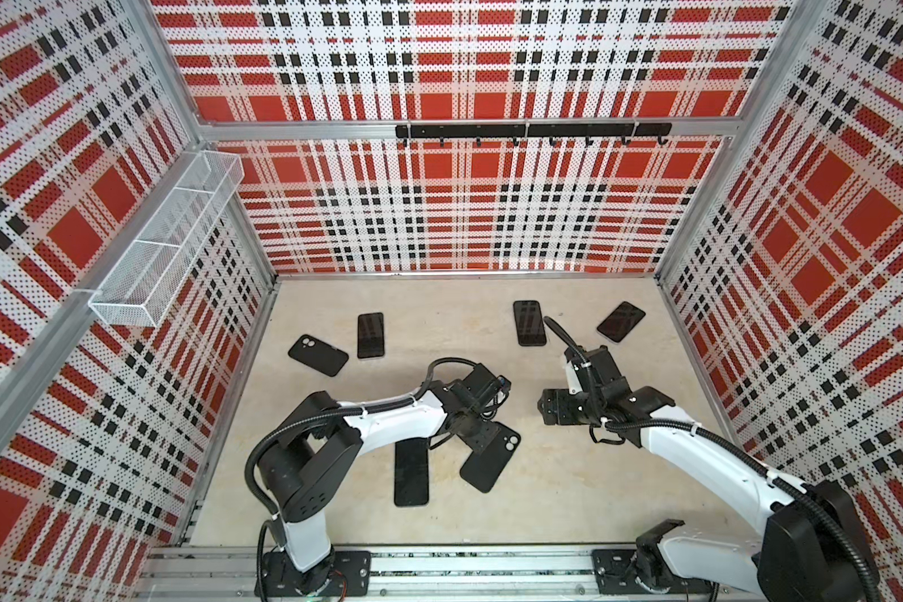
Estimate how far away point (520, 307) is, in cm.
113.2
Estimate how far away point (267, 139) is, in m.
0.949
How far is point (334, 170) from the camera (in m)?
1.012
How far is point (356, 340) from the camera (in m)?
1.080
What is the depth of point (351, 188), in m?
1.059
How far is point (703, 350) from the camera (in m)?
1.088
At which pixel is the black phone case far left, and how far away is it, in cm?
(312, 351), 106.7 cm
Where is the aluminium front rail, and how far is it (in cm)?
(204, 572), 76.4 cm
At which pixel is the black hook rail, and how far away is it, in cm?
(404, 132), 89.1 cm
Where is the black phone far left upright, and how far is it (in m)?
(371, 339), 1.078 m
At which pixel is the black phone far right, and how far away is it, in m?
(626, 317), 1.160 m
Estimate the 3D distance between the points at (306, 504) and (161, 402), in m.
0.532
